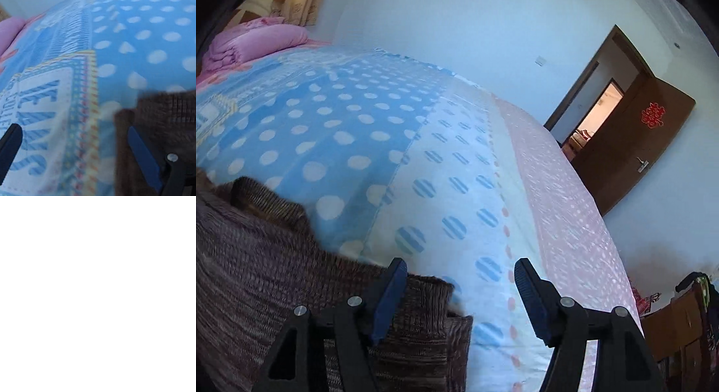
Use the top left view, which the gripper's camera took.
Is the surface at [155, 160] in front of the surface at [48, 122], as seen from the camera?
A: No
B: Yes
B
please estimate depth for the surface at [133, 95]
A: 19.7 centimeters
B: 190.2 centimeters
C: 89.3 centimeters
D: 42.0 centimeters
A
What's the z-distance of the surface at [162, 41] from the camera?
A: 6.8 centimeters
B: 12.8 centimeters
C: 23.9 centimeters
C
